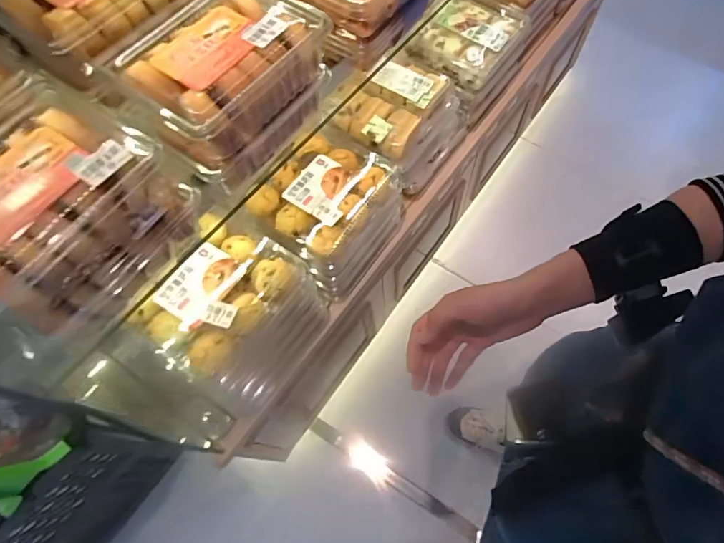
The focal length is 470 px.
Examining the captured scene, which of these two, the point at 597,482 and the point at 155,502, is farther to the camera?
the point at 155,502

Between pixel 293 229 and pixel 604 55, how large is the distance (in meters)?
1.817

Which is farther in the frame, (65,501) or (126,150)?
(65,501)

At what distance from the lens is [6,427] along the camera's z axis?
1.241 m

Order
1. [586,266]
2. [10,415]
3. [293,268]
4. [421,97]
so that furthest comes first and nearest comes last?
1. [10,415]
2. [421,97]
3. [293,268]
4. [586,266]

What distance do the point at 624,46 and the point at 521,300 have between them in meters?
2.067

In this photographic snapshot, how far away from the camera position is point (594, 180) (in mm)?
1830

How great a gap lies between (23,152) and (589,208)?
6.089 ft

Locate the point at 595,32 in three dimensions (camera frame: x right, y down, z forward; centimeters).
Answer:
(100.9, -103.0, 188.5)

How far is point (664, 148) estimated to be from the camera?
184.2cm

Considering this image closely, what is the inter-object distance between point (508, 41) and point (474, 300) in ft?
2.367

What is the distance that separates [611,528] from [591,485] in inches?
1.41

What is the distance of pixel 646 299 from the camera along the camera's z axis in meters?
0.387

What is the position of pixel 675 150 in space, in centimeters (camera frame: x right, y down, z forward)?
(132.7, -51.3, 183.5)

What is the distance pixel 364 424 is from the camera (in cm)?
132.3

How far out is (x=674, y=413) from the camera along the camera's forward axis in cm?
30.6

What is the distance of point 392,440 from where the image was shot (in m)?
1.315

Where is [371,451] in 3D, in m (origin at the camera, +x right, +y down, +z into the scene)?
(0.035, 0.484, 1.320)

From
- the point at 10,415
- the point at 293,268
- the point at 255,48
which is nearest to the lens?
the point at 255,48

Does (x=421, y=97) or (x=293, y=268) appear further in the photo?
(x=421, y=97)

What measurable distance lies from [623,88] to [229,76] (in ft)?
6.460

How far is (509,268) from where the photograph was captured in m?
1.716

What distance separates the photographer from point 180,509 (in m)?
1.355
